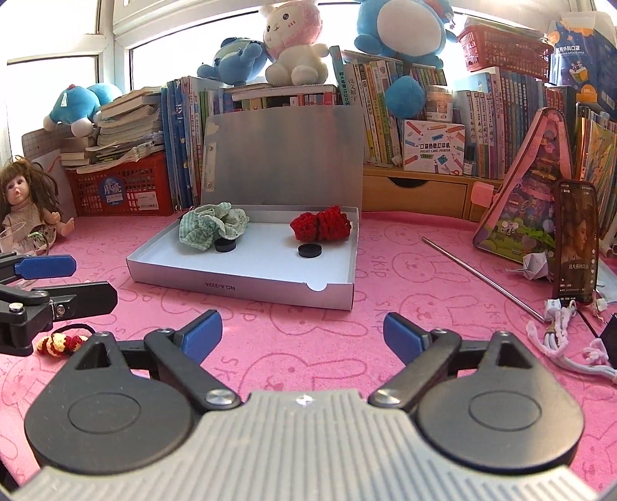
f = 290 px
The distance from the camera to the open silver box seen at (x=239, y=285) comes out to 30.5 centimetres.
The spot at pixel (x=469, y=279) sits 33.5 centimetres from the camera.
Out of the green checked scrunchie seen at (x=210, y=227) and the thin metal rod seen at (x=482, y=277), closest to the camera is the thin metal rod.
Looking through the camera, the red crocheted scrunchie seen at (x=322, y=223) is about 41.9 centimetres away.
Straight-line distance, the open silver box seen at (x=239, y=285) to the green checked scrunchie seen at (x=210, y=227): 16.3 centimetres.
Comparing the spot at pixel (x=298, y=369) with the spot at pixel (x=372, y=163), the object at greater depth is the spot at pixel (x=372, y=163).
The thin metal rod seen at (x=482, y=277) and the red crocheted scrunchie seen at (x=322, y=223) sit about 24.1 centimetres from each other.
